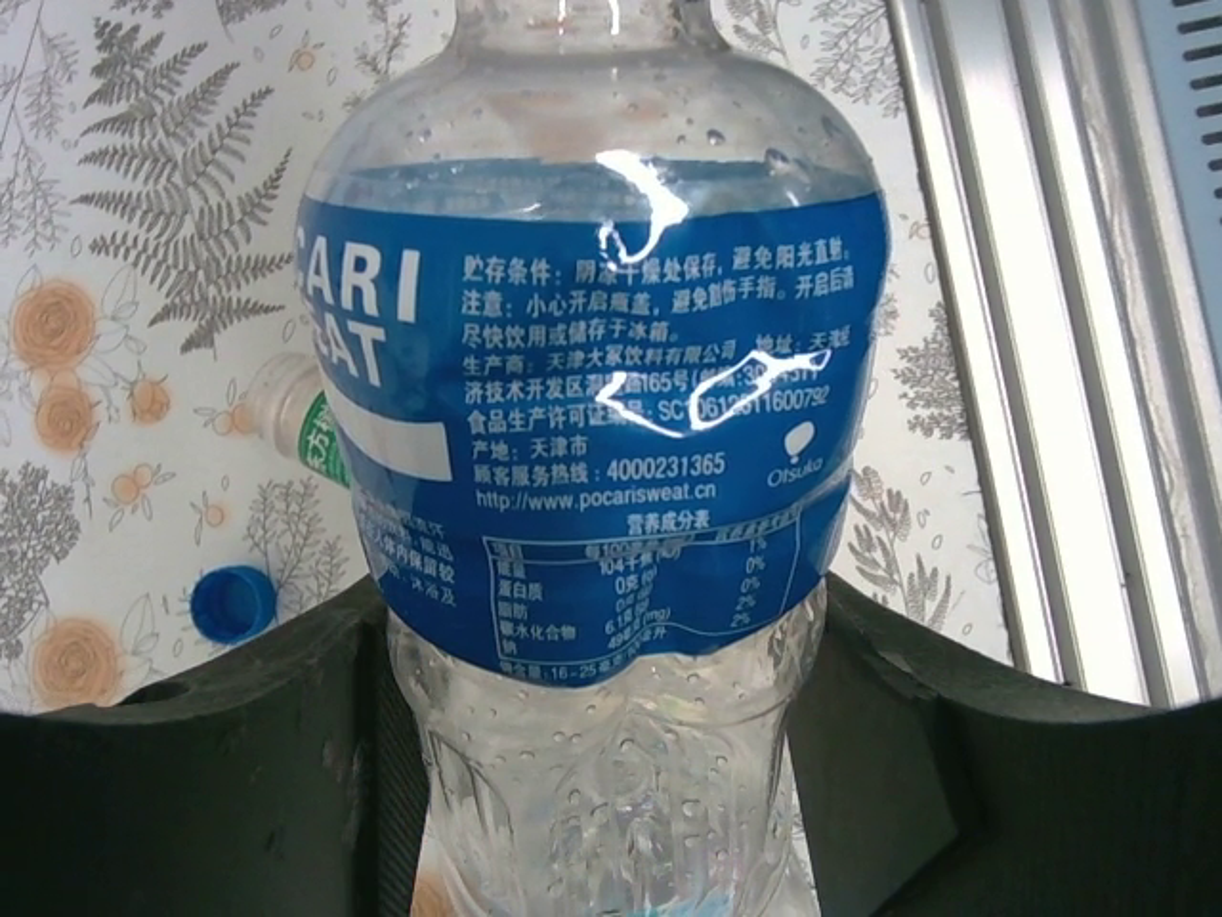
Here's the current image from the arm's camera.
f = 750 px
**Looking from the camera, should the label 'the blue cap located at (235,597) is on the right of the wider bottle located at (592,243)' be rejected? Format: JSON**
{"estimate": "yes"}

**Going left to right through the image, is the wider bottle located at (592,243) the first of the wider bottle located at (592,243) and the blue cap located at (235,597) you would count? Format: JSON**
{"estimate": "no"}

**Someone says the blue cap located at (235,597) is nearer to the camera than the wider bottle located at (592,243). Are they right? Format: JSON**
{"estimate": "no"}

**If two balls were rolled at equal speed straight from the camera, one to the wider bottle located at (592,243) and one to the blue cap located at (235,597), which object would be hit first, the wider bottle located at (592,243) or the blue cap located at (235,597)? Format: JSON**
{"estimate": "the wider bottle"}

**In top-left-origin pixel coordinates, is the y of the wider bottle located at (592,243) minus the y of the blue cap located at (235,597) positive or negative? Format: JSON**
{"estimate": "negative"}

